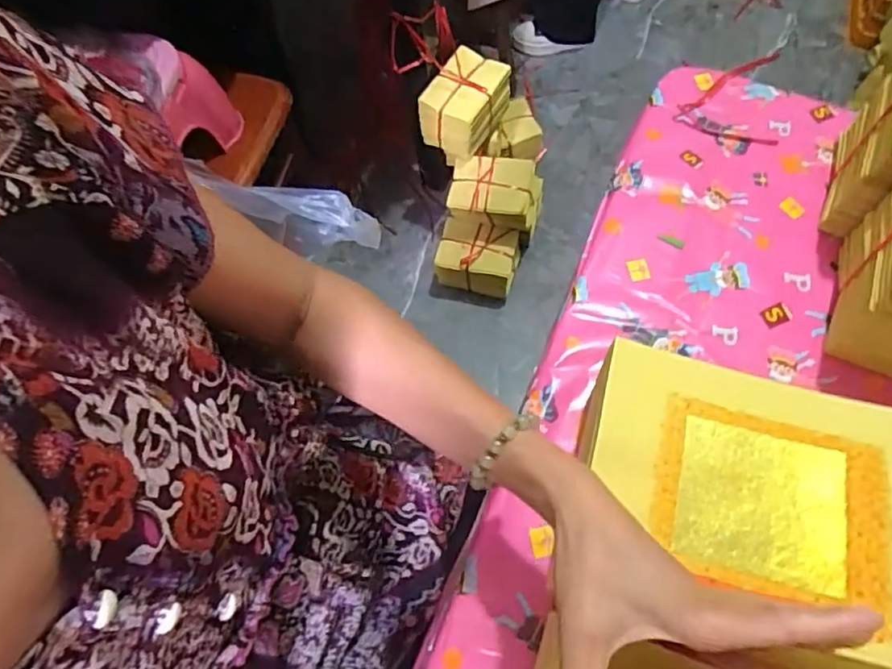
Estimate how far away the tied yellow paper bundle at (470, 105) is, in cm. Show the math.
Edges: (498, 60), (430, 145)
Physical size ≈ 22.1 cm
Apparent size = √((498 - 430)² + (145 - 60)²) = 109 px
Focal length ≈ 610 px
Depth = focal length · physical size / apparent size = 610 · 22.1 / 109 = 123.7 cm
